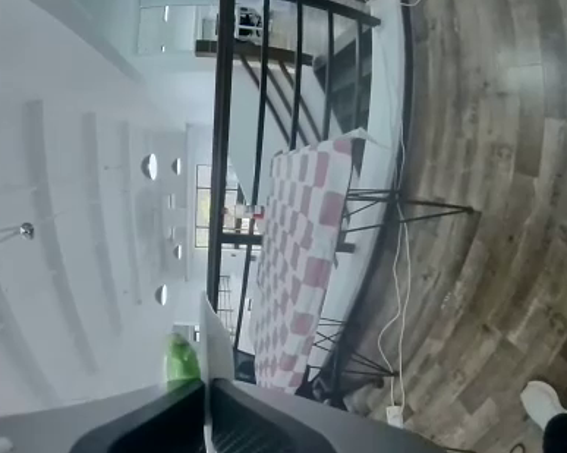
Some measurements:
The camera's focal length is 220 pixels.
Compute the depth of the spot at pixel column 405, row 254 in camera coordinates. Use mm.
1266 mm

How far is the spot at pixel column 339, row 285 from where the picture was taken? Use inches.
65.3 in

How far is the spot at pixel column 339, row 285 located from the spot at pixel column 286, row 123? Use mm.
1972 mm

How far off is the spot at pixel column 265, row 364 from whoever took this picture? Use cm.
90.4 cm

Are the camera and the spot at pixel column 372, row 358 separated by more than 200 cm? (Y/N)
N

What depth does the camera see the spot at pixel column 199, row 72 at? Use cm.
324.3 cm

